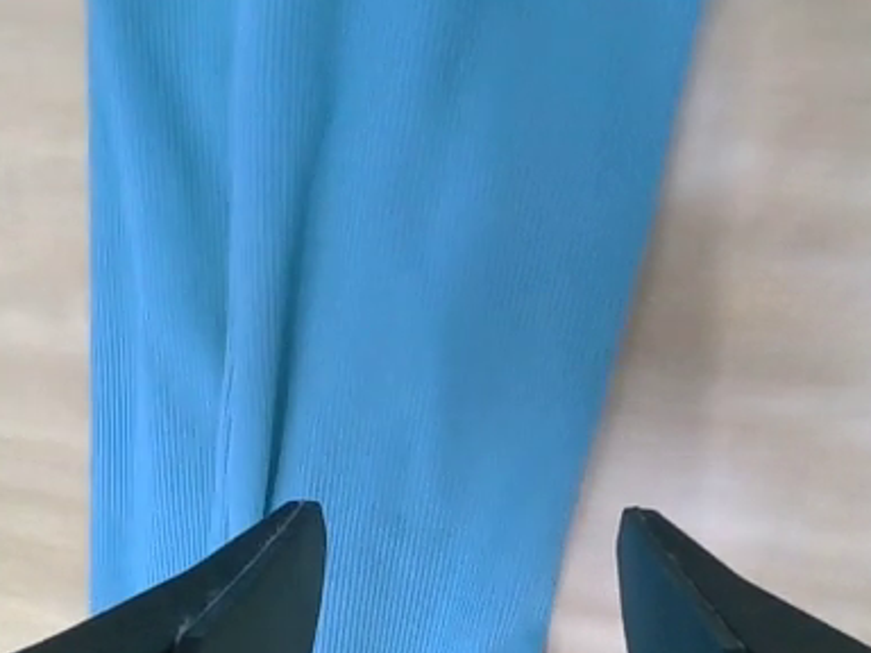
To grasp the ribbed teal cloth at pixel x=384, y=96, the jaws have to slide left.
Counting only the direction the gripper points, the ribbed teal cloth at pixel x=384, y=96 is ahead of the jaw tips by 9 centimetres.
